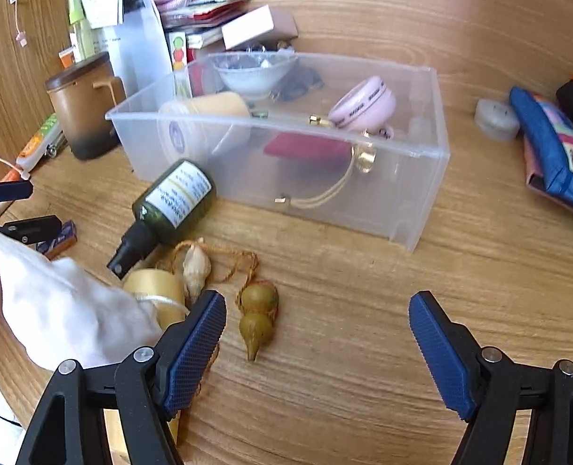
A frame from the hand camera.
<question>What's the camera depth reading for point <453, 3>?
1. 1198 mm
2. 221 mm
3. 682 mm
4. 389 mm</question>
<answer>2</answer>
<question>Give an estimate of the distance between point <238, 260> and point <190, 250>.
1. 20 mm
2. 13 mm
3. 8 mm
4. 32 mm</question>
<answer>4</answer>
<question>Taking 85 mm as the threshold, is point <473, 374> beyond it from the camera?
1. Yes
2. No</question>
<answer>2</answer>
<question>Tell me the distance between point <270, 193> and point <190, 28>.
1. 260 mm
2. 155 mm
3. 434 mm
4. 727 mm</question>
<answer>1</answer>
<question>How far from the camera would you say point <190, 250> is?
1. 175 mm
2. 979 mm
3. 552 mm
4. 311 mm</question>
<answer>1</answer>
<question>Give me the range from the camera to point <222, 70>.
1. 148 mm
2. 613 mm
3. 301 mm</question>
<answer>3</answer>
